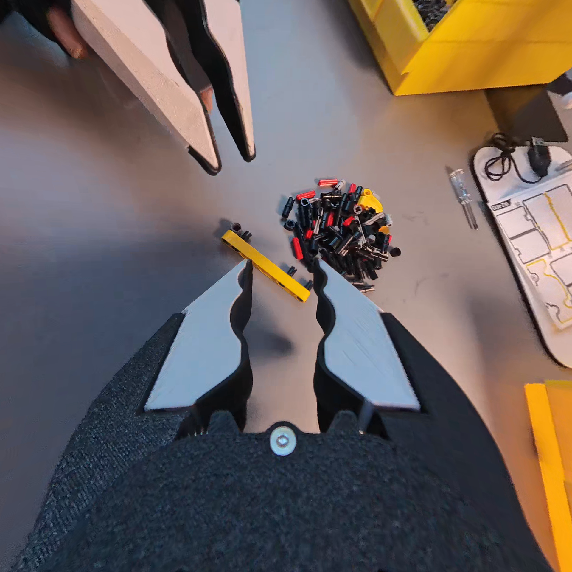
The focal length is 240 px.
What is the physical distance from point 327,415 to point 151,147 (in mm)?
219

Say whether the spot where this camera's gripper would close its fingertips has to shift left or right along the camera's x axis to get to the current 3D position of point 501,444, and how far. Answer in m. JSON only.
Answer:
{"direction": "right", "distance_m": 0.164}

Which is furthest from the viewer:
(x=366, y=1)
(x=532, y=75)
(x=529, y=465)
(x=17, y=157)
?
(x=532, y=75)

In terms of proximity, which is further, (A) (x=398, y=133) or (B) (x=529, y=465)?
(A) (x=398, y=133)

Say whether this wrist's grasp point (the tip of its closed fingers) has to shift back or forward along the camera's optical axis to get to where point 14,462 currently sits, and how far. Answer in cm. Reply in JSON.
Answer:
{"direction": "back", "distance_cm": 3.6}

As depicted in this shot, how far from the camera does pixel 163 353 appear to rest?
0.08m

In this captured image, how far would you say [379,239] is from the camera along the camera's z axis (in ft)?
0.64

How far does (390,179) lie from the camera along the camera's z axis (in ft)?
0.71

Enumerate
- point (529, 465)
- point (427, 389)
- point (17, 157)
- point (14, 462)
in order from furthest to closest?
point (529, 465) > point (17, 157) > point (14, 462) > point (427, 389)

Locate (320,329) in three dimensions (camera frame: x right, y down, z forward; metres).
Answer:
(0.024, 0.030, 0.169)

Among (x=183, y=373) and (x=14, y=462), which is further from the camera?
(x=14, y=462)

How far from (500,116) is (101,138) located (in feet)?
1.31

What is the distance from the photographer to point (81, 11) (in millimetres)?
79

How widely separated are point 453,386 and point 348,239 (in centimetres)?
12.4

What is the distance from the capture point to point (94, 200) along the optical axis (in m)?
0.15

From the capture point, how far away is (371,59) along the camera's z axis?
0.810ft

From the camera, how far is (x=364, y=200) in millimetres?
194

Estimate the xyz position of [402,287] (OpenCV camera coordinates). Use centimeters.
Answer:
(9.4, 0.1, 19.3)

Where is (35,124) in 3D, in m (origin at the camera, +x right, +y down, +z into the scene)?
(-0.160, -0.104, 0.154)

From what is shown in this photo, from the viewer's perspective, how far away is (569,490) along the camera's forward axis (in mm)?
154

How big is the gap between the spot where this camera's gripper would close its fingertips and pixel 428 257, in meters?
0.13

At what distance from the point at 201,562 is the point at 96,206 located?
182 millimetres

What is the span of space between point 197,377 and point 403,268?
183mm

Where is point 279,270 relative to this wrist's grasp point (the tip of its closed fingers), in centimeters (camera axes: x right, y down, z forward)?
(-0.5, 0.4, 1.1)

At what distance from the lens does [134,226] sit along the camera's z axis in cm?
15.5

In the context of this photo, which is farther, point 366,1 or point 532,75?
point 532,75

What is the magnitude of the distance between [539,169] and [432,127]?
12.6 cm
